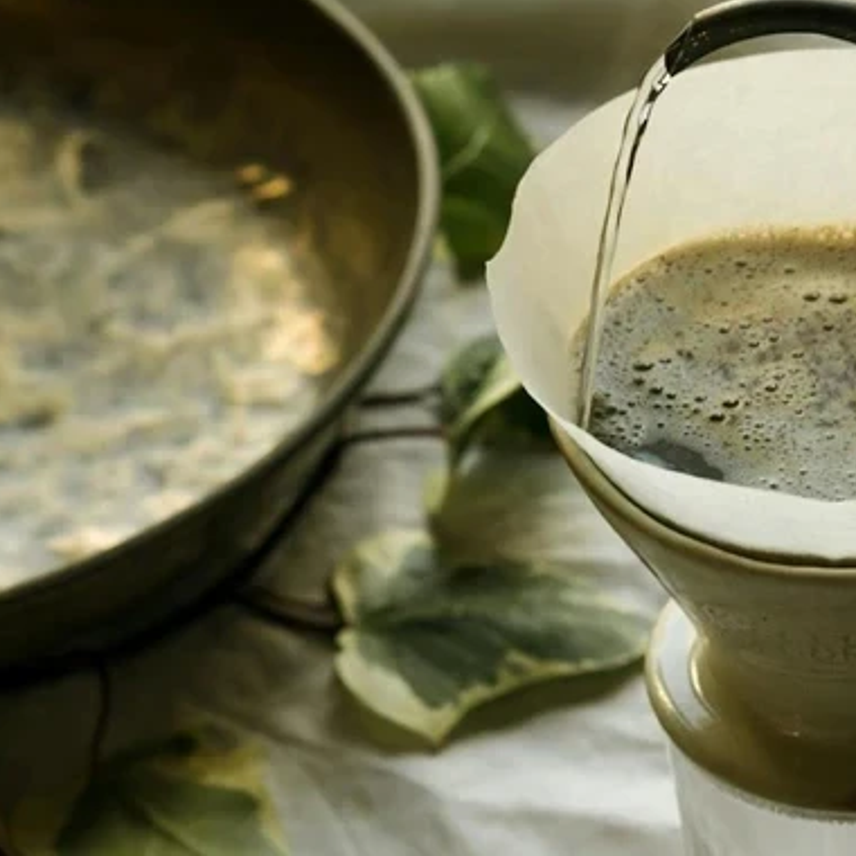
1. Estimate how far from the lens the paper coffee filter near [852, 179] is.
~59.2cm
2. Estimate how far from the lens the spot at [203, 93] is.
~82.2cm
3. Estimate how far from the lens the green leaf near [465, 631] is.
~67.9cm
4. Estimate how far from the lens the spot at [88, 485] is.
~70.2cm
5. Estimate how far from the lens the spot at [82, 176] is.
~80.4cm
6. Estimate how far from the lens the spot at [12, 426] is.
~71.8cm
